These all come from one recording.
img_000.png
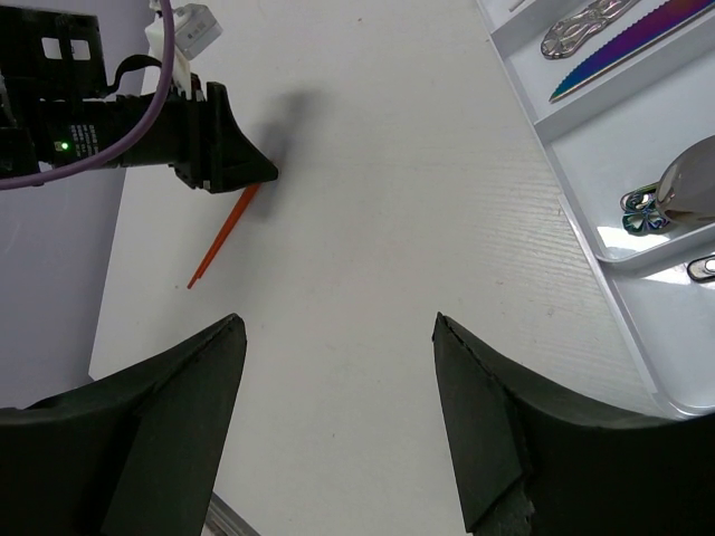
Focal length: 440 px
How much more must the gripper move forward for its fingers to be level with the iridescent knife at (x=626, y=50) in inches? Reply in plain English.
7.8 in in the pointing direction.
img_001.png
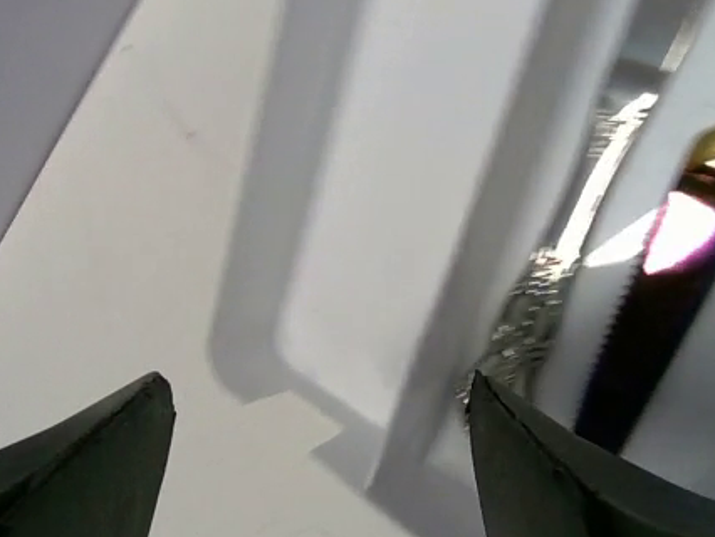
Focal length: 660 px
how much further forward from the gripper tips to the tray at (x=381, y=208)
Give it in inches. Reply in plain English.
Approximately 3.6 in.
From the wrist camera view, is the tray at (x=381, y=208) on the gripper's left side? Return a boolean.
false
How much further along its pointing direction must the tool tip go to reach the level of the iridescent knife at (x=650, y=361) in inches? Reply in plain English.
About 0.9 in along the axis.
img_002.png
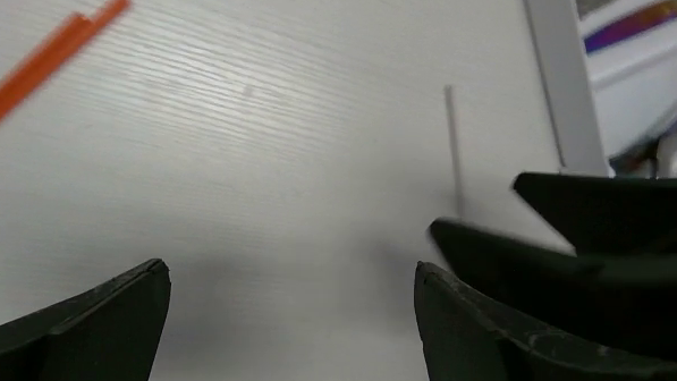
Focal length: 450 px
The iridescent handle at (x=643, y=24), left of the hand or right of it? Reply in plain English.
I'm going with right.
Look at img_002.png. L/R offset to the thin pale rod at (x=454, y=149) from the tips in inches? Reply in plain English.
Maybe 4.4 in right.
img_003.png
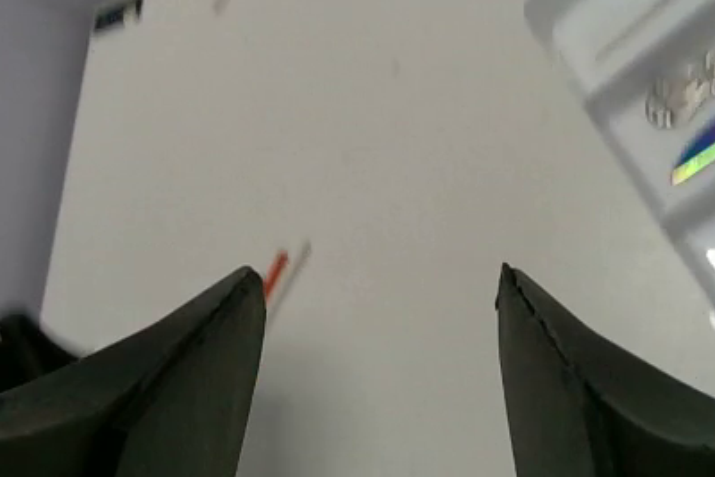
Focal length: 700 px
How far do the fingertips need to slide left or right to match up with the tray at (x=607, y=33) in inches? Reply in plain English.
Roughly 4.7 in right for the tray at (x=607, y=33).
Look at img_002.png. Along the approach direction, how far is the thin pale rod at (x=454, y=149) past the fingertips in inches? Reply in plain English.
That'd be 6.4 in.
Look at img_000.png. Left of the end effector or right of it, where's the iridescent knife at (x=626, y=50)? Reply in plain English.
Right, that's it.
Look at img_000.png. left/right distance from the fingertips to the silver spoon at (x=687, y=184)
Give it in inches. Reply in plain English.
Looks like 6.6 in right.
